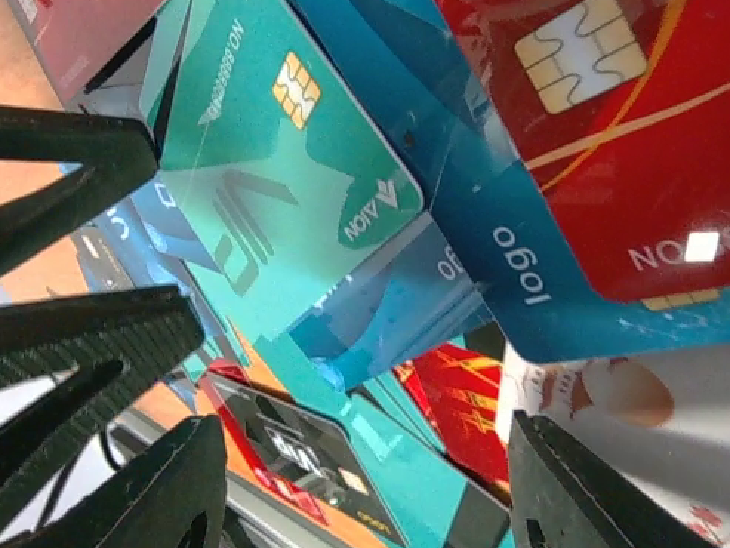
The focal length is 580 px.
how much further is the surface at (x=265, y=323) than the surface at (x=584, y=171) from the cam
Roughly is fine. It's 10 cm deeper.
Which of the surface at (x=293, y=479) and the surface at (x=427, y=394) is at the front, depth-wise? The surface at (x=427, y=394) is closest.
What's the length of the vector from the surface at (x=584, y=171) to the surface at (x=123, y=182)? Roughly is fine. The distance is about 12 cm.
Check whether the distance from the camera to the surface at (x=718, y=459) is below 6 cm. No
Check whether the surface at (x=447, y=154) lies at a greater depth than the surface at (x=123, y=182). No
